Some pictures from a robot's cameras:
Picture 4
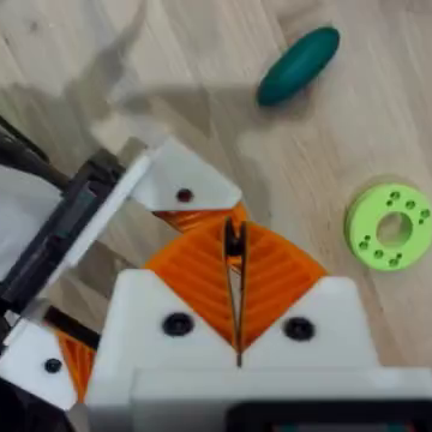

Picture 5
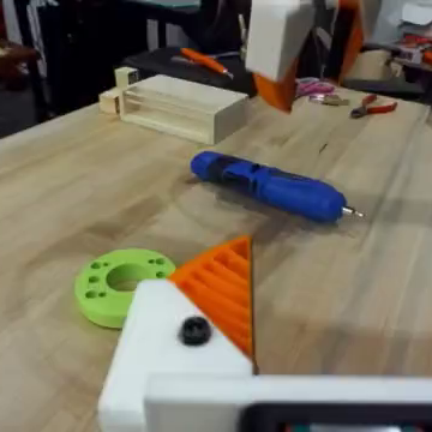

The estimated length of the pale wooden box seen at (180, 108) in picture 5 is 20.8 cm.
